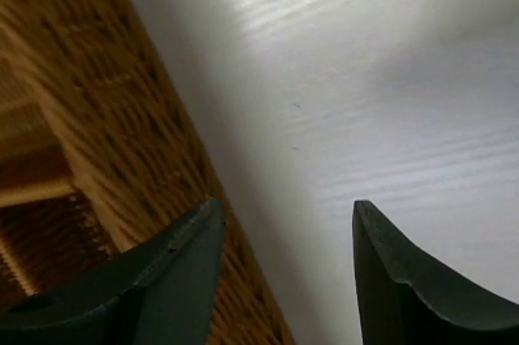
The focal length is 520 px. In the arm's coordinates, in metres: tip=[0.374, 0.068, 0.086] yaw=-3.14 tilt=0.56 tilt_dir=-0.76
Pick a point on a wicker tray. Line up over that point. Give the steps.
Wicker tray: pixel (29, 114)
Spot straight below the gripper: (365, 116)
Offset right in the picture ≈ -0.185 m
Offset up in the picture ≈ -0.031 m
Picture right, in the arm's axes = (cos(yaw), sin(yaw)) = (cos(-3.14), sin(-3.14)) = (-1.000, -0.002)
Picture up, in the arm's axes = (-sin(yaw), cos(yaw)) = (0.002, -1.000)
Move = offset right × picture right + offset up × picture up = -0.185 × (-1.000, -0.002) + (-0.031) × (0.002, -1.000) = (0.185, 0.031) m
New position = tip + move = (0.374, 0.068) + (0.185, 0.031) = (0.559, 0.099) m
Length of the move = √(0.185² + 0.031²) = 0.188 m
Lined up before the move (within 0.02 m)? 0.188 ≥ 0.02, so no
